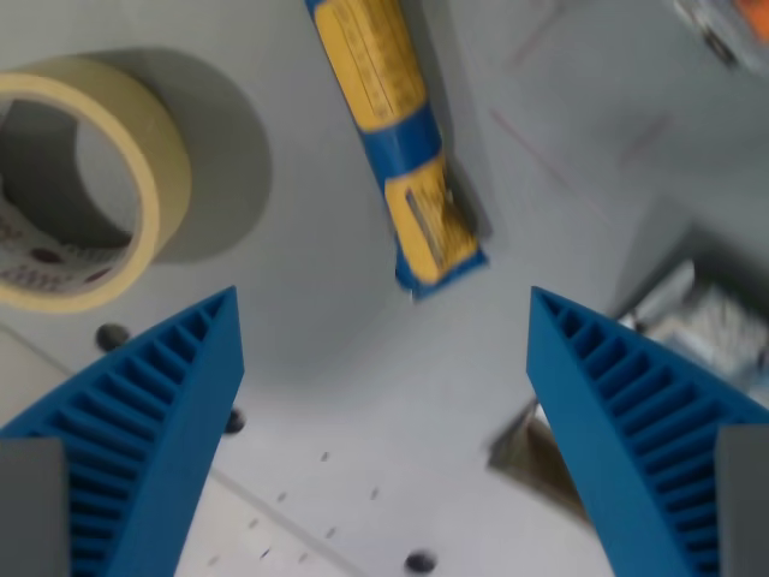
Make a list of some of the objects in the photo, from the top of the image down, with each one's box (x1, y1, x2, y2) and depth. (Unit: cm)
yellow blue snack wrapper: [305, 0, 488, 298], 27.3 cm
masking tape roll: [0, 56, 191, 313], 31.4 cm

